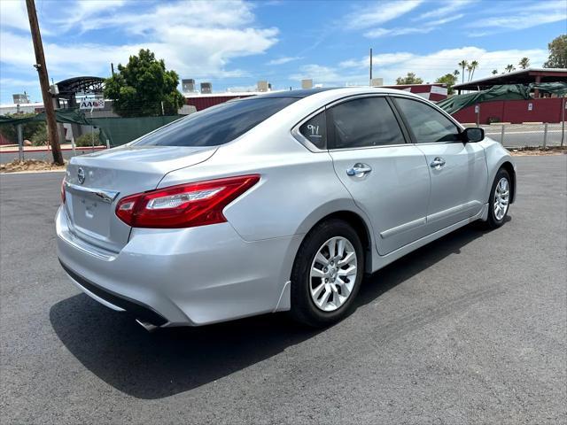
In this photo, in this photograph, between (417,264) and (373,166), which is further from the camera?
(417,264)

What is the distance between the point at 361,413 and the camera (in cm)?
219

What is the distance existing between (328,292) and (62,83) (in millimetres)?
45497

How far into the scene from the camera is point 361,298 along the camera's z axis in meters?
3.51

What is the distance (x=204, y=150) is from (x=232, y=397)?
1.45 metres

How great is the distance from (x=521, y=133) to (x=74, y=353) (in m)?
29.7

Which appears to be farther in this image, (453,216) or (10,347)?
(453,216)

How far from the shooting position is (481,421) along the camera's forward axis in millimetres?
2105

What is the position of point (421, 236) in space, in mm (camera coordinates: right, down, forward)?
(1233, 218, 3816)

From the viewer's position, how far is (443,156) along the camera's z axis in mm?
4008

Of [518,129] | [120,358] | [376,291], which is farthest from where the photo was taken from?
[518,129]

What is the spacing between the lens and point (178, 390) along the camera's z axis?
243cm

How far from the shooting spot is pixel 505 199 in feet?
17.7

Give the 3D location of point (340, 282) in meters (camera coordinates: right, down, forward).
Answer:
(0.41, 0.50, 3.05)

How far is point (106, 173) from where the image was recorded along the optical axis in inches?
102

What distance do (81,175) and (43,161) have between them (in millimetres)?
17224

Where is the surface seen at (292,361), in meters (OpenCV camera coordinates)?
(0.06, 0.93, 2.66)

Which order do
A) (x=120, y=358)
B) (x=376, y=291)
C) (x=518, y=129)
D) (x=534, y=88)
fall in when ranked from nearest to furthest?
(x=120, y=358)
(x=376, y=291)
(x=534, y=88)
(x=518, y=129)

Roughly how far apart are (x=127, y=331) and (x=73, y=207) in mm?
971

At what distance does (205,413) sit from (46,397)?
946mm

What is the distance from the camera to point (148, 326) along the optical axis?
2.34m

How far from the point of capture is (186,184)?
2.30 m

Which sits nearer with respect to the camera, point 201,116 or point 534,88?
point 201,116
